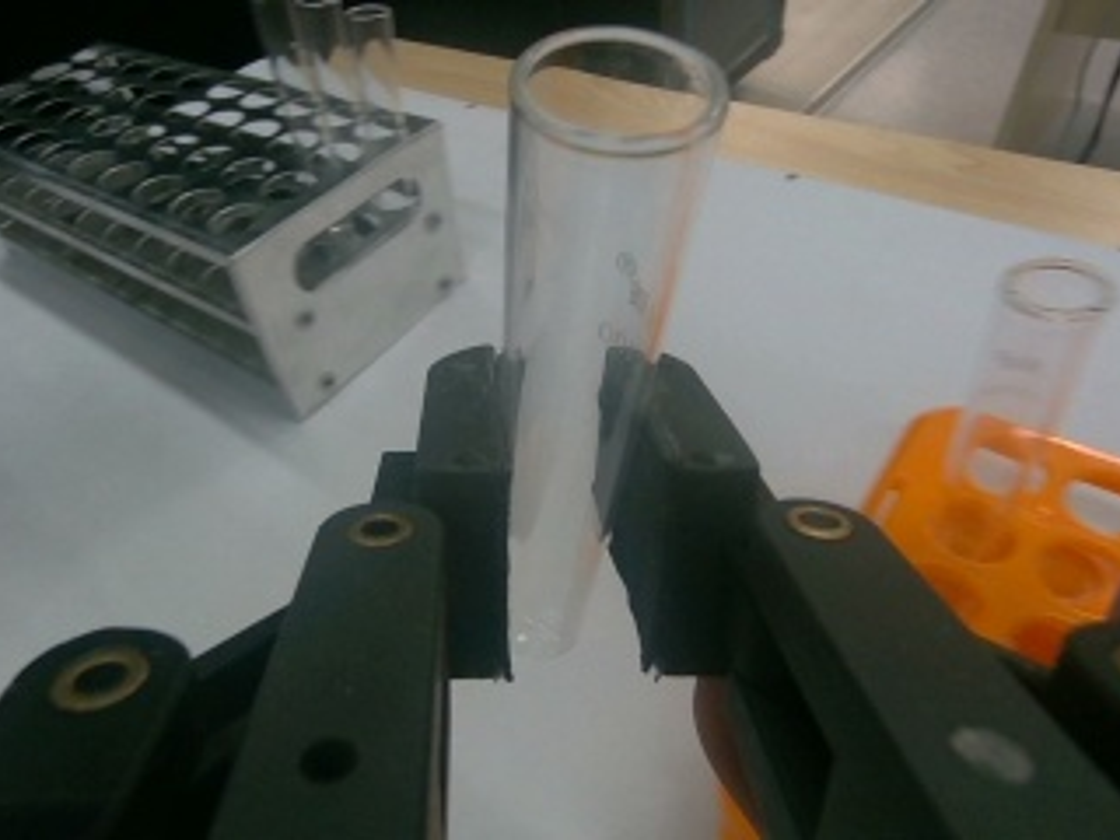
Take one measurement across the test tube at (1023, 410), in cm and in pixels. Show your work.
Physical size: about 1.6 cm
Edge pixels: (974, 390), (1059, 425)
Apparent size = sqrt((1059 - 974)^2 + (425 - 390)^2) = 92 px
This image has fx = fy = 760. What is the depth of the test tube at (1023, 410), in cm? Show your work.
Depth = focal length * physical size / apparent size = 760 * 1.6 / 92 = 13.2 cm
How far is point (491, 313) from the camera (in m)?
0.319
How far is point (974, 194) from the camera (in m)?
0.370
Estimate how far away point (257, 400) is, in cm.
29.9
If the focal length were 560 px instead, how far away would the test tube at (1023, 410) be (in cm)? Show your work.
Depth = focal length * physical size / apparent size = 560 * 1.6 / 92 = 9.7 cm
